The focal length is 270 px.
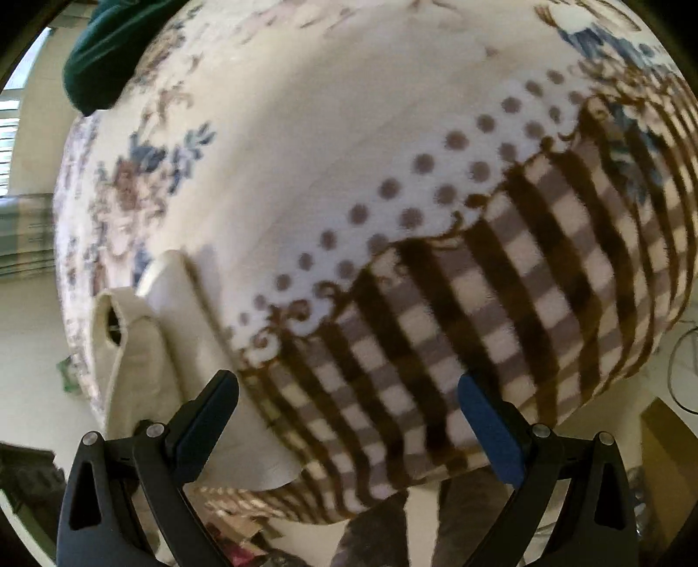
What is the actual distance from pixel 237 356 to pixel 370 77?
0.175 meters

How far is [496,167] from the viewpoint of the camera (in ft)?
0.276

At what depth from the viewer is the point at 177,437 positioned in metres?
0.060

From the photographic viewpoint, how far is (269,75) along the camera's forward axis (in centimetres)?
12.1

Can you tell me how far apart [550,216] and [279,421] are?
0.177 metres

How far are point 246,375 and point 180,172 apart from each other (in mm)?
166

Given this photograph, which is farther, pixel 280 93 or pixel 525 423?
pixel 280 93

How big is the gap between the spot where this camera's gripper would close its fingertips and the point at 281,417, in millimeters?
59

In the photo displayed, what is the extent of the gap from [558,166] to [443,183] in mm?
52

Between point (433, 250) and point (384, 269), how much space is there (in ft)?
0.072

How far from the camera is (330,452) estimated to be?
0.139 meters

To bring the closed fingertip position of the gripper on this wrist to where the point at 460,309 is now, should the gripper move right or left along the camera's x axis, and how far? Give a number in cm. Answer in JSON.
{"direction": "right", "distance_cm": 4.3}

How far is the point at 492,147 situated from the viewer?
0.083 meters

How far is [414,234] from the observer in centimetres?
10.3

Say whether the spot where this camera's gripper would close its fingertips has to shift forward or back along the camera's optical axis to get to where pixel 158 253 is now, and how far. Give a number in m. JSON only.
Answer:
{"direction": "forward", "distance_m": 0.060}

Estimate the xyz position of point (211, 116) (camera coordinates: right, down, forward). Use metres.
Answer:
(-0.103, -0.136, 0.148)

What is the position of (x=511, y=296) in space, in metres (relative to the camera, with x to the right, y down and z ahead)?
(0.063, 0.000, 0.090)

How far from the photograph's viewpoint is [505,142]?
8.0 cm

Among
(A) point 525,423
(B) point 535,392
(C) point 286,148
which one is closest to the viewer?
(A) point 525,423

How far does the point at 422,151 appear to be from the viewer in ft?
0.310

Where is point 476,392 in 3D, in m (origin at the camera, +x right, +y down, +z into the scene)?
(0.049, 0.036, 0.089)

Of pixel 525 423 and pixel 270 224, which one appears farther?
pixel 270 224

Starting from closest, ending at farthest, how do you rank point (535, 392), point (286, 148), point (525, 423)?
1. point (525, 423)
2. point (535, 392)
3. point (286, 148)

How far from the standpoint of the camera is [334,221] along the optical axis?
11.6 centimetres

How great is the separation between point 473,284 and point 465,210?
0.029 meters

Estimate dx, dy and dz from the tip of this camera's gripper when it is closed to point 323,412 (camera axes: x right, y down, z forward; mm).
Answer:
(-14, 26, 5)

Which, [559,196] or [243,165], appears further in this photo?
[243,165]
